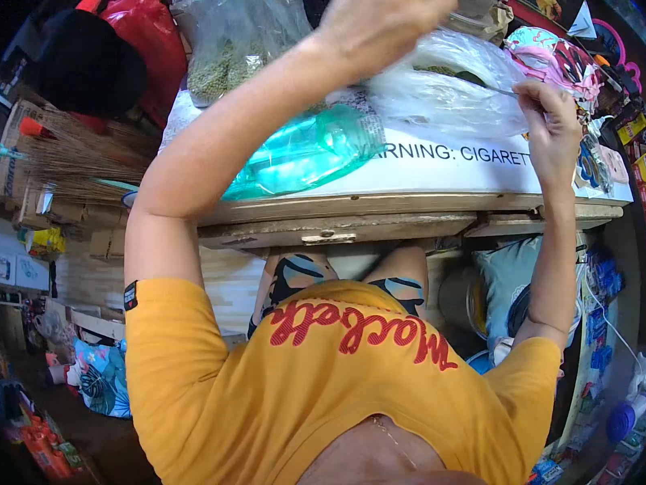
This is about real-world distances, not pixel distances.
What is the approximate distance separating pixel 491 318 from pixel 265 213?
59.1 cm

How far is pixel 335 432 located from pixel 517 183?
0.354 m

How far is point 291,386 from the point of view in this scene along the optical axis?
0.174 meters

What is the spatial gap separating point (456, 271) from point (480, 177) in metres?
0.828

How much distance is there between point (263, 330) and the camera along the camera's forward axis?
0.796ft

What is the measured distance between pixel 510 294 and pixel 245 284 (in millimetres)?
978

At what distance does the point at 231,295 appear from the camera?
1031mm

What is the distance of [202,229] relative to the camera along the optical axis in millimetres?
366

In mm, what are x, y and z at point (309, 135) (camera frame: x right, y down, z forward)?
(-17, -126, 274)

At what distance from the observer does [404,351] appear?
24.4 cm

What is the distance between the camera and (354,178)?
27.1 cm

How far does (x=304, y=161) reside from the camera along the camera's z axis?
0.268 meters

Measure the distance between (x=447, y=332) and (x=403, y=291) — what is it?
0.559 meters

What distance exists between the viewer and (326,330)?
0.793 ft

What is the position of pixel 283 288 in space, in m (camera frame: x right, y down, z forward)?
(-0.095, 0.110, 0.580)

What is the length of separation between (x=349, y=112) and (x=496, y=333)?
0.615 metres

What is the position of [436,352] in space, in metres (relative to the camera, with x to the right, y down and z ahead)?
(0.130, 0.127, 0.245)

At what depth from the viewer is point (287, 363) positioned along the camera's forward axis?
0.656 ft
